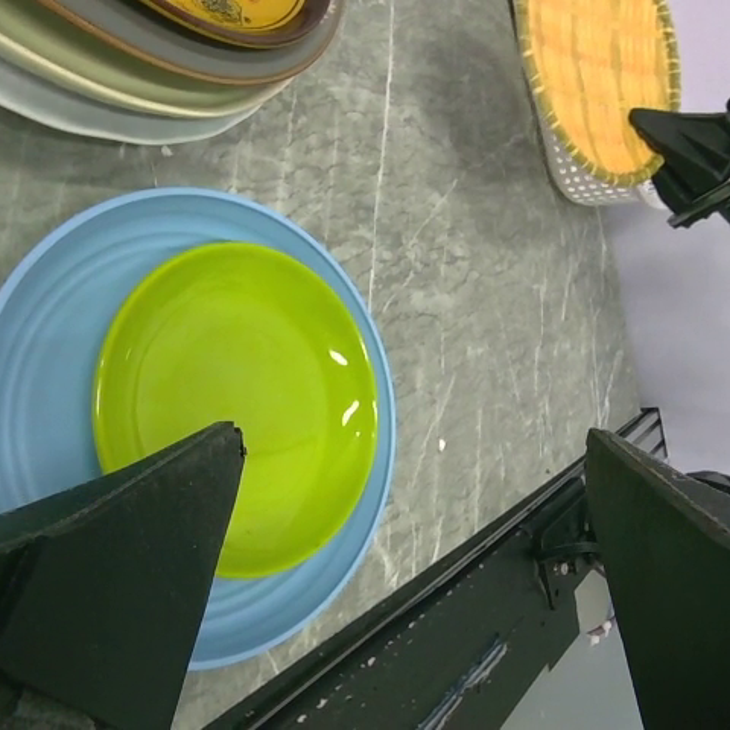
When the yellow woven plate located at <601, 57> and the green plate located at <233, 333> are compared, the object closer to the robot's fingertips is the green plate.
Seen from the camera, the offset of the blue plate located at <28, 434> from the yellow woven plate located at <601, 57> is 26.0 cm to the left, 24.0 cm down and 20.2 cm back.
